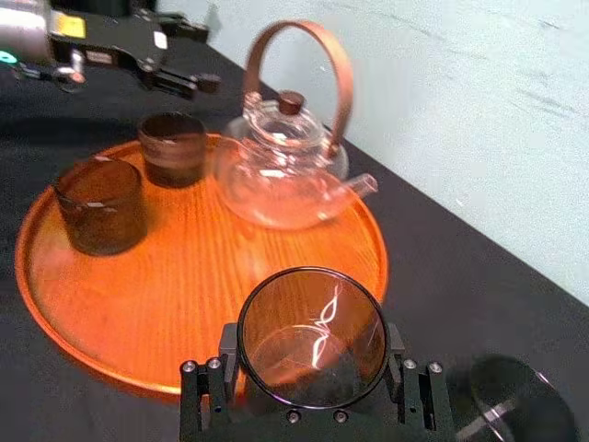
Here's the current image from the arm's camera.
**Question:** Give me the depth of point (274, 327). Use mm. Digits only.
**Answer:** 201

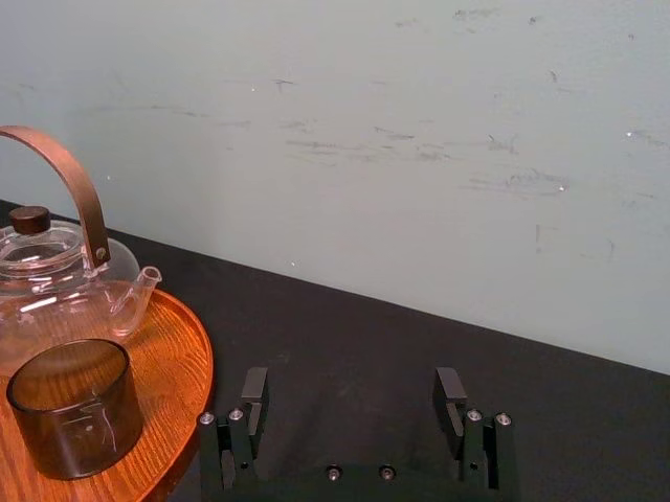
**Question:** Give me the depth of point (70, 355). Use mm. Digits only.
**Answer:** 284

